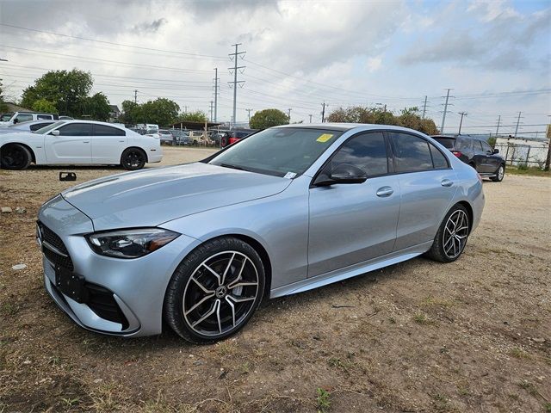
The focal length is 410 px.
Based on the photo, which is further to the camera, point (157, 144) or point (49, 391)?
point (157, 144)

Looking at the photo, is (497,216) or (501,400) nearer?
(501,400)

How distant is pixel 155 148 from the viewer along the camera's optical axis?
12047 mm

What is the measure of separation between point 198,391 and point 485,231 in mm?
5551

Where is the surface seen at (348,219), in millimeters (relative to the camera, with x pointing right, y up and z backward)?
(581, -107, -3252)

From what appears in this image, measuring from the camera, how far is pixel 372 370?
2.49m

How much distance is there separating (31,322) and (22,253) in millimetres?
1558

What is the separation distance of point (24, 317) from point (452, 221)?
4.09 m

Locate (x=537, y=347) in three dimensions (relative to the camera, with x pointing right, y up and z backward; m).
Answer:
(1.87, -1.00, -2.90)

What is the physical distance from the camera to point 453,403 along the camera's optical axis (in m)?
2.23

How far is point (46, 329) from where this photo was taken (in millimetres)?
2727

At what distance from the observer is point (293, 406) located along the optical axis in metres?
2.13

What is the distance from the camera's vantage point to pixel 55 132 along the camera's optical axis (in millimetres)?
10344

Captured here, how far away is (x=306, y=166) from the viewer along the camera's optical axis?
3.22m

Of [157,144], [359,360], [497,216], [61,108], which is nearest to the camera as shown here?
[359,360]

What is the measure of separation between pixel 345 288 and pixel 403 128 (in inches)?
70.4

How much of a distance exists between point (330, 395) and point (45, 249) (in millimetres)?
2037

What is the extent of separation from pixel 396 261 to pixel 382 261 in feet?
0.68

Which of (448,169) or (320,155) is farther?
(448,169)

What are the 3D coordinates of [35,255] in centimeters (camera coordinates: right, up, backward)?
(-236, -48, -402)

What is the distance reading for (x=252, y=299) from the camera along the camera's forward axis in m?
2.79

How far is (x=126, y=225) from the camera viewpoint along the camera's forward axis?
2352 mm

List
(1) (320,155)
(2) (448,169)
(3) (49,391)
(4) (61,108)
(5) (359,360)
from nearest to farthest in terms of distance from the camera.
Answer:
(3) (49,391)
(5) (359,360)
(1) (320,155)
(2) (448,169)
(4) (61,108)
